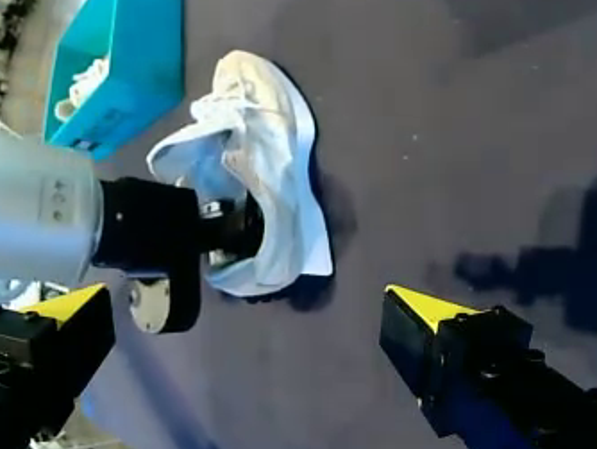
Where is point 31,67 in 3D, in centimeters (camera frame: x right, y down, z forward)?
(-453.1, -252.3, 478.8)

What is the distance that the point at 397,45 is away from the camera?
0.338m

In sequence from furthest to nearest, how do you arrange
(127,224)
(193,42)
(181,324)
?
(193,42) > (181,324) > (127,224)

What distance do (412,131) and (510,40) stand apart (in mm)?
129

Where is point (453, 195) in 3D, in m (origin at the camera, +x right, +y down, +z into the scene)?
(0.135, -0.020, 0.308)

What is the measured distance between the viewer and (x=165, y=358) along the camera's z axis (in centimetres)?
56.5

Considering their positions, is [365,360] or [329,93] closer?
[365,360]

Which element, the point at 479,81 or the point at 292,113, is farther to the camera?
the point at 292,113

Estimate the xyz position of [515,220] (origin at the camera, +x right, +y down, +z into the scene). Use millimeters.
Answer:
(179, 5, 274)

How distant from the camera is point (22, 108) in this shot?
15.473 feet

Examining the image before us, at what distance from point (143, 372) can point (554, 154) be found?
0.678m

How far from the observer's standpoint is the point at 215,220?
283 mm

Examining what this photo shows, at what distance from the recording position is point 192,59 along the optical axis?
0.554 metres

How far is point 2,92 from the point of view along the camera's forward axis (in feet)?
17.819

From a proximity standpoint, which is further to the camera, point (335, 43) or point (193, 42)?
point (193, 42)

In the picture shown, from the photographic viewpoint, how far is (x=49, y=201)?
0.583 ft

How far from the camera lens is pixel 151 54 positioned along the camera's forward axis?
515mm

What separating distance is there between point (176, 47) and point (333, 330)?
508mm

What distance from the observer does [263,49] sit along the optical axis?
453 mm

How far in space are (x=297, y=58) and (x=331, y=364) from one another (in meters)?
0.348

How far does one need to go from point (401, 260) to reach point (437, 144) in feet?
0.357

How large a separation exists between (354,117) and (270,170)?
10.5cm

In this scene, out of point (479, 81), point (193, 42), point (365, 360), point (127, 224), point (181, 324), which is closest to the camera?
point (127, 224)
